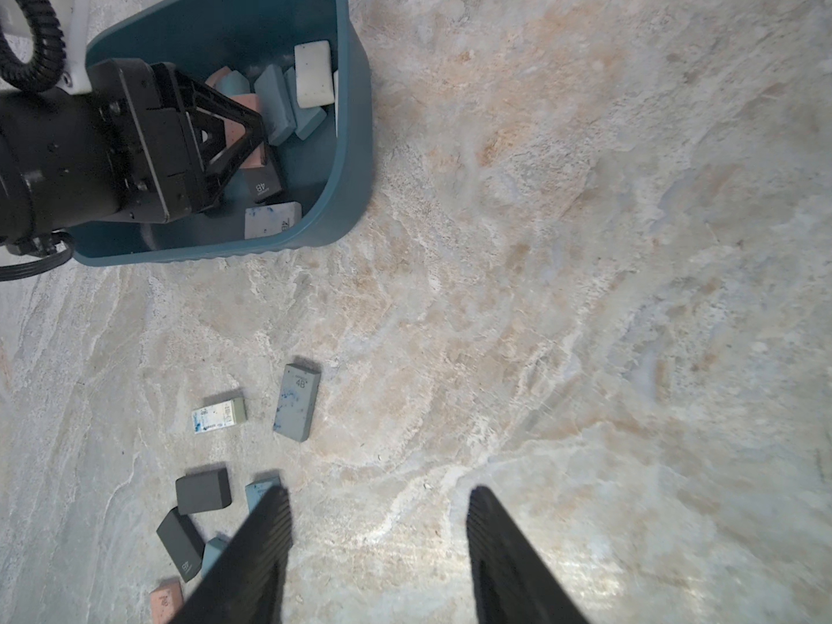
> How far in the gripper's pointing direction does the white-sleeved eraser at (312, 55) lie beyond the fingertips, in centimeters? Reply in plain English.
The white-sleeved eraser at (312, 55) lies ahead of the gripper tips, along the gripper axis, by 24.4 centimeters.
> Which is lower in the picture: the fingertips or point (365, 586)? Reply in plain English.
Point (365, 586) is lower in the picture.
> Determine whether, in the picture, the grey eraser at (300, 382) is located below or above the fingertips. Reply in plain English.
The grey eraser at (300, 382) appears above the fingertips in the picture.
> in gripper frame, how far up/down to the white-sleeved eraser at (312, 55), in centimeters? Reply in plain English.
For the arm to point straight at the white-sleeved eraser at (312, 55), its up/down shift in the gripper's own frame is 10.2 centimeters up.
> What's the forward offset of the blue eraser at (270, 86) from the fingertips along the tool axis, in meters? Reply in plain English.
Along where the gripper points, the separation between its tips and the blue eraser at (270, 86) is 0.240 meters.
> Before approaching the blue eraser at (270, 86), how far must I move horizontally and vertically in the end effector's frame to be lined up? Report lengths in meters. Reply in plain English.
The alignment correction needed for the blue eraser at (270, 86) in gripper coordinates is 0.081 meters left and 0.083 meters up.
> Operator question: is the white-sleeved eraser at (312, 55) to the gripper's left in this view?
Yes.
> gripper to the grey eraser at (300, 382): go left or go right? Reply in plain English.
To line up with the grey eraser at (300, 382), the gripper must shift left.
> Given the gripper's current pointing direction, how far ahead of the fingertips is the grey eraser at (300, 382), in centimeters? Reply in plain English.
Along the gripper's pointing direction, the grey eraser at (300, 382) lies ahead of the fingertips by 14.6 centimeters.
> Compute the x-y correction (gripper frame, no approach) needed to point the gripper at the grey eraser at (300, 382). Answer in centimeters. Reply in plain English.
To line the gripper up with the grey eraser at (300, 382) in its own frame, it should move 5.7 centimeters left and 8.3 centimeters down.
